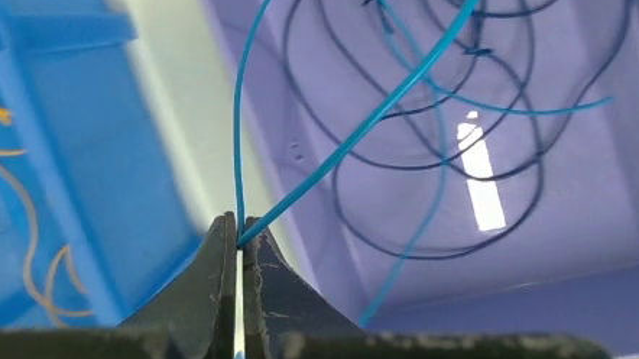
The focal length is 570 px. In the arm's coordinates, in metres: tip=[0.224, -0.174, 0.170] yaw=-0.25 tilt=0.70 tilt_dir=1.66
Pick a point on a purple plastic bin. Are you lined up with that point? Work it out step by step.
Purple plastic bin: at (605, 264)
Going straight down, the gripper lands at: (324, 127)
Gap right in the picture ≈ 0.140 m
Gap up in the picture ≈ -0.062 m
Picture right, in the arm's axes = (cos(yaw), sin(yaw)) = (cos(-0.25), sin(-0.25)) = (0.969, -0.247)
Picture up, in the arm's axes = (-sin(yaw), cos(yaw)) = (0.247, 0.969)
Move = gap right × picture right + gap up × picture up = 0.140 × (0.969, -0.247) + (-0.062) × (0.247, 0.969) = (0.120, -0.095) m
Goal = tip + move = (0.224, -0.174) + (0.120, -0.095) = (0.344, -0.269) m
Length of the move = √(0.120² + (-0.095)²) = 0.153 m
Lined up (within 0.02 m)? 0.153 ≥ 0.02, so no
